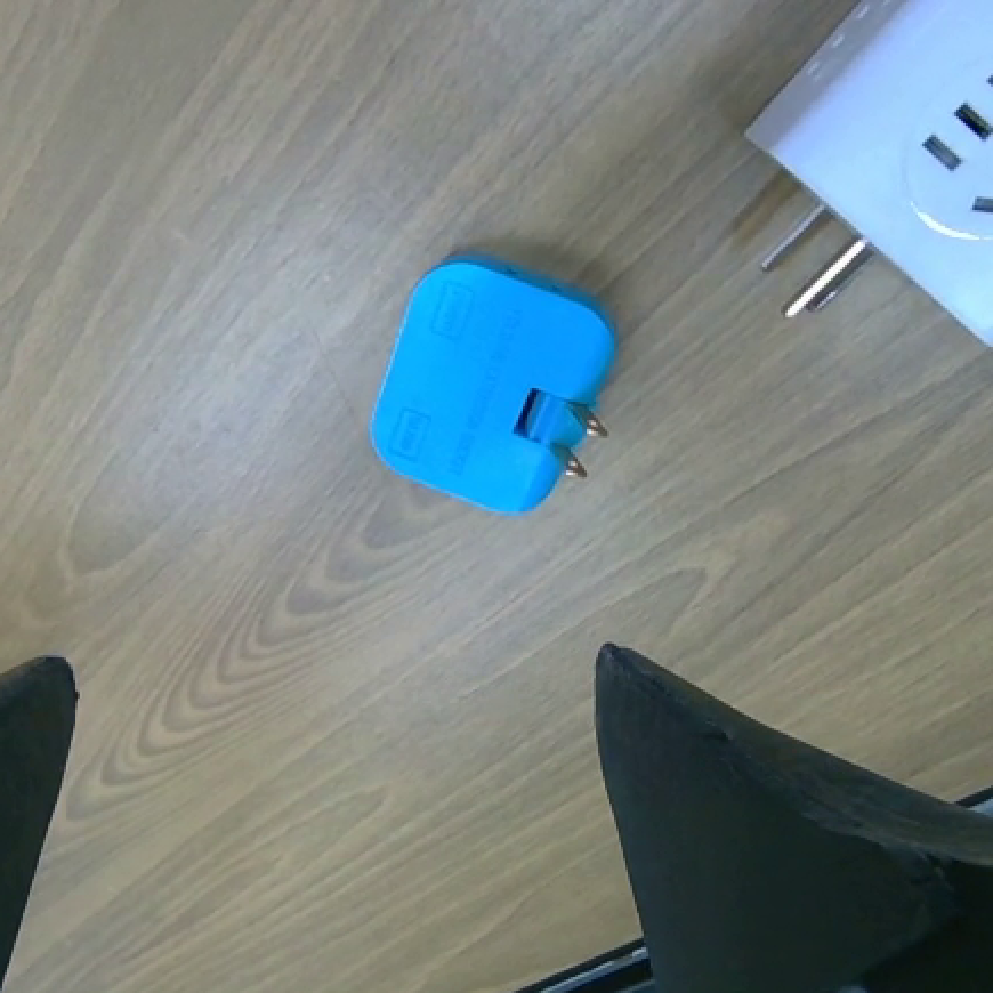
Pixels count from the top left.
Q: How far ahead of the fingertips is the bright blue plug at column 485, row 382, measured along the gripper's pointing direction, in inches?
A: 4 inches
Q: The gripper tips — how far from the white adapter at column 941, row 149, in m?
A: 0.14 meters
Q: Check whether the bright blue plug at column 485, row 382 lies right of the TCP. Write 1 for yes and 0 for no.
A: 1
